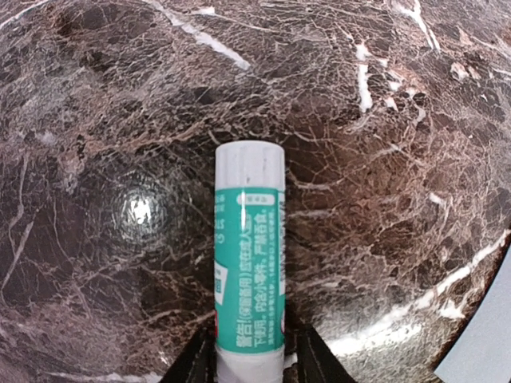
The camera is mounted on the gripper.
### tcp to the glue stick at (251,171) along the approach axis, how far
Something like 14 mm.

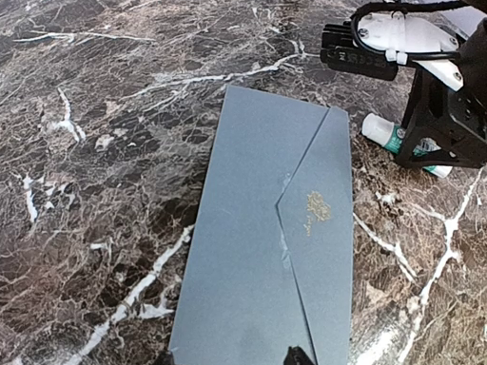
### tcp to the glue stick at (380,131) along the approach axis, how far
Something like 185 mm.

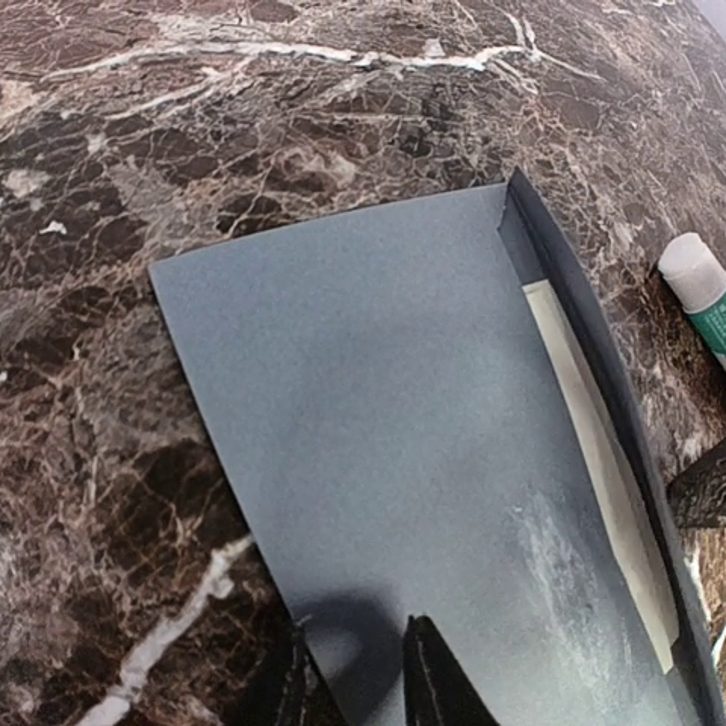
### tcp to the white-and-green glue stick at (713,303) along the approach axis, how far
Something like 87 mm.

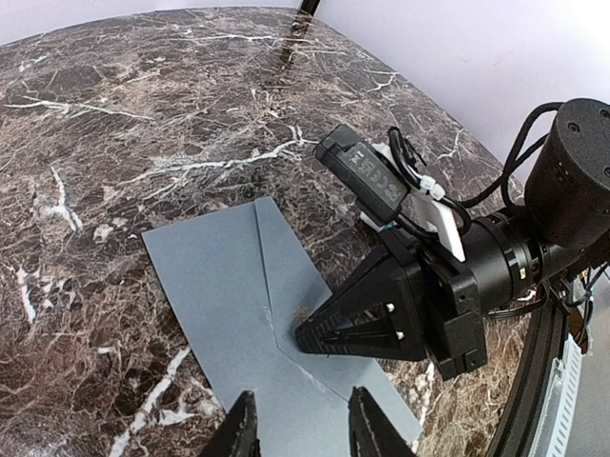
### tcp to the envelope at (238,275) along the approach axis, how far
Something like 126 mm.

